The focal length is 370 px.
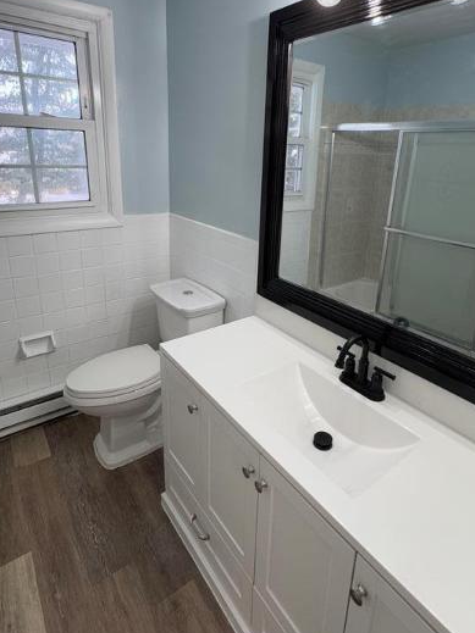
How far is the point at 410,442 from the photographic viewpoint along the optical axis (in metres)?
1.00

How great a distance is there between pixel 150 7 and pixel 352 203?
150 cm

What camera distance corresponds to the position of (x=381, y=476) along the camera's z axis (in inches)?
36.9

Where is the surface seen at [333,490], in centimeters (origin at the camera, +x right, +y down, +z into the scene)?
(21, 36, 85)

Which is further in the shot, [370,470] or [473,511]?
[370,470]

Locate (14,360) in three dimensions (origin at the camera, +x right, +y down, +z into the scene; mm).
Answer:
(-1124, 196, 1986)

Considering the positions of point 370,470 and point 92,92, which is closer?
point 370,470

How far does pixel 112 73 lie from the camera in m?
1.67

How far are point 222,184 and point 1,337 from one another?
1.32 metres

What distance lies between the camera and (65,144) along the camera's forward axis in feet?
5.83

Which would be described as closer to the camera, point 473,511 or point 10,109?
point 473,511

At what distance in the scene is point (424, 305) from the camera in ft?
3.47

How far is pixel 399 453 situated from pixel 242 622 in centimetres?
75

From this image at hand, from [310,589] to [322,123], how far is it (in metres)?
1.30

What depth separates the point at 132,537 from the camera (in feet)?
5.28

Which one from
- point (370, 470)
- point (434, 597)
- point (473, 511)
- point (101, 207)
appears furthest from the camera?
point (101, 207)

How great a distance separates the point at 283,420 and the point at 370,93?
1038 millimetres

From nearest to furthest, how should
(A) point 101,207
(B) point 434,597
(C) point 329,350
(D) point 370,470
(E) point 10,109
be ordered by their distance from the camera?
(B) point 434,597, (D) point 370,470, (C) point 329,350, (E) point 10,109, (A) point 101,207

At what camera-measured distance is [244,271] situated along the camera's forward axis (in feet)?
5.27

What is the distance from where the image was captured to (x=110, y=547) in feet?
5.17

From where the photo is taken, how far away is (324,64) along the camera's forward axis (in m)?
1.10

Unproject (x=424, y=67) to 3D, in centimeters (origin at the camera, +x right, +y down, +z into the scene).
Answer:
(50, -67, 88)

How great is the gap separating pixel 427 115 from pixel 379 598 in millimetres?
1092
